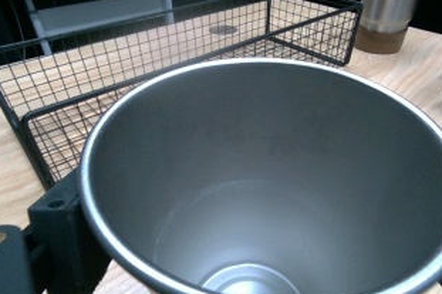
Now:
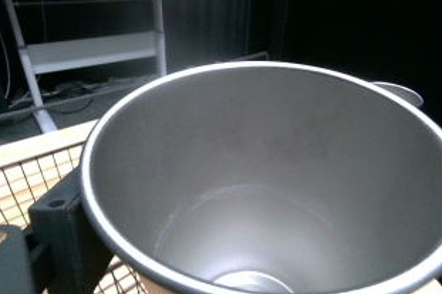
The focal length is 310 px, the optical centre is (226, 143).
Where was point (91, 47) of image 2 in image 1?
[100, 9]
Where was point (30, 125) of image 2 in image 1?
hidden
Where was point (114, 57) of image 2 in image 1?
[123, 18]
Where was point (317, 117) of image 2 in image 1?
moved
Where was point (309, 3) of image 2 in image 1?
out of view
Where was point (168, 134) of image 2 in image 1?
moved
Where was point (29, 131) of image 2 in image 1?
hidden
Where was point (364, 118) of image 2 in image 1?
moved
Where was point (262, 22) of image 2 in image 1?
out of view
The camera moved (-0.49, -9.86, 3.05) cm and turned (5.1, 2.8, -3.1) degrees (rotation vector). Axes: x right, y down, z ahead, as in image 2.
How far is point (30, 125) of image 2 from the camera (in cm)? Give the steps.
Match in image 1: hidden, so can't triangulate
Estimated depth ≈ 159.1 cm
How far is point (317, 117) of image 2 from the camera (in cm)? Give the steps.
Match in image 1: it moved, so can't triangulate
Estimated depth ≈ 11.4 cm
